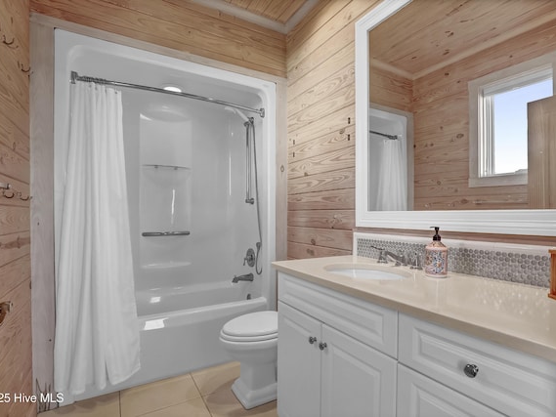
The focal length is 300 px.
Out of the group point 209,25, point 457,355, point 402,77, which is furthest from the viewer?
point 209,25

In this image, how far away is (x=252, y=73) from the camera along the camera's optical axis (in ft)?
7.55

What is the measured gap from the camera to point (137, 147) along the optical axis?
280 cm

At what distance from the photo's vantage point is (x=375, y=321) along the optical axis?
94 cm

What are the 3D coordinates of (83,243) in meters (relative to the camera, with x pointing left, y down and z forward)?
(1.12, 0.20, 1.76)

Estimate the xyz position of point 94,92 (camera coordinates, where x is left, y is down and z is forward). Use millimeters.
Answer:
(1097, -696, 1815)

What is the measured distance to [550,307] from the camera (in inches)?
29.6

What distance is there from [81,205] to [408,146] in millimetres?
1836

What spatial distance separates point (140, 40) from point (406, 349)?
2.24 meters

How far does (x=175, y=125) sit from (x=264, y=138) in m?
1.06

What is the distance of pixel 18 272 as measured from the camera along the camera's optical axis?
140cm

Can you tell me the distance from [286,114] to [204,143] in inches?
40.3

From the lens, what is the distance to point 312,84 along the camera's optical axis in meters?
2.13

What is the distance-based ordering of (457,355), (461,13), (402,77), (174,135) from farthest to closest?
(174,135) > (402,77) > (461,13) > (457,355)

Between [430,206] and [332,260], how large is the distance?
0.56 m

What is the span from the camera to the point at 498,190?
1.10 metres

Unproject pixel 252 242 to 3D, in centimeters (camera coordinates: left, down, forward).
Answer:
(24, 32, 280)

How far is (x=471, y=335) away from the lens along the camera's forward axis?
26.7 inches

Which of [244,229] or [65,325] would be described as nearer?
[65,325]

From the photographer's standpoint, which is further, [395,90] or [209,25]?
[209,25]

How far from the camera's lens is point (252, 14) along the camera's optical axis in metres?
2.26

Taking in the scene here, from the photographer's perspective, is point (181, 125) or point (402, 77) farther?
point (181, 125)

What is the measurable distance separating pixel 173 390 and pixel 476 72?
231 cm
